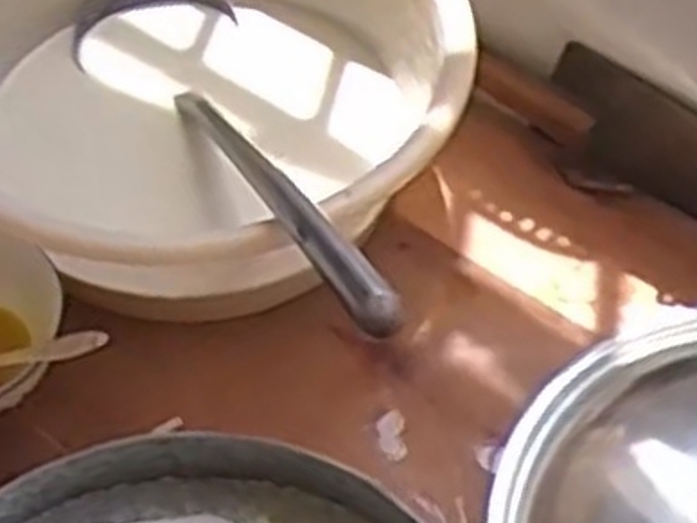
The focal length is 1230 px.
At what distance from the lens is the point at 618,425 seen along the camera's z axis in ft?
2.39

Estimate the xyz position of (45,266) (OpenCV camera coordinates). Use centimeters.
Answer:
(-18.8, 0.4, 75.3)

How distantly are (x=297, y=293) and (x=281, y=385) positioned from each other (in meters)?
0.06

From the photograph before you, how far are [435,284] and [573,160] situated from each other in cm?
15.4

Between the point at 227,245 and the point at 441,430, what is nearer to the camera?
the point at 227,245

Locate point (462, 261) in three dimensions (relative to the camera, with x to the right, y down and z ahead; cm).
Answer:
(7.4, 0.0, 80.3)

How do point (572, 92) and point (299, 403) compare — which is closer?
point (299, 403)

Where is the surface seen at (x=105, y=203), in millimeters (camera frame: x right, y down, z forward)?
(-172, -40, 860)

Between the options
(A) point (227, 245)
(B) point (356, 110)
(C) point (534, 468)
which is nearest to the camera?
(A) point (227, 245)

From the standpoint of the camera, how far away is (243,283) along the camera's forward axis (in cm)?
74.4

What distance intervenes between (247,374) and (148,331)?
0.223 ft

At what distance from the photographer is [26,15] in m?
0.89

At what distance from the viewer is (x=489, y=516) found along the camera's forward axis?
2.251 ft

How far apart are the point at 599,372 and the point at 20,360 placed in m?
0.34

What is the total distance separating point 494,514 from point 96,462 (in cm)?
22.1

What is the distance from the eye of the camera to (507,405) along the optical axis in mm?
749

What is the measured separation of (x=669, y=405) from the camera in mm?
729

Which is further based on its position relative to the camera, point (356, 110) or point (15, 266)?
point (356, 110)

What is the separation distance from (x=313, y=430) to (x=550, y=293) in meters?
0.17

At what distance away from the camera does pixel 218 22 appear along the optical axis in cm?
90.4

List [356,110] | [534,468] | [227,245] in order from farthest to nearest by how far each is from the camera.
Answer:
[356,110] > [534,468] > [227,245]

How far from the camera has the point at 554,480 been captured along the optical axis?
72.6 cm

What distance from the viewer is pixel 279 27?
3.001 ft
